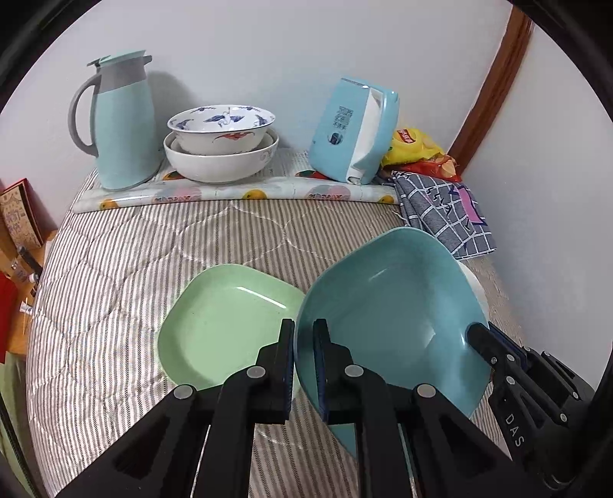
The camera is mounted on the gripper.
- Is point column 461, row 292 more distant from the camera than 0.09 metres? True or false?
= True.
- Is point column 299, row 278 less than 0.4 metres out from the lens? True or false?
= True.
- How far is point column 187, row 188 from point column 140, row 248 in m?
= 0.117
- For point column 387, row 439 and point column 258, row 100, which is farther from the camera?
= point column 258, row 100
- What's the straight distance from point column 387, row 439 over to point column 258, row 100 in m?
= 0.524
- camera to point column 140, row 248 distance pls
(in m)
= 0.264
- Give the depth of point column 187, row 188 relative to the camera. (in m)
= 0.316
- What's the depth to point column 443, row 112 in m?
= 0.470
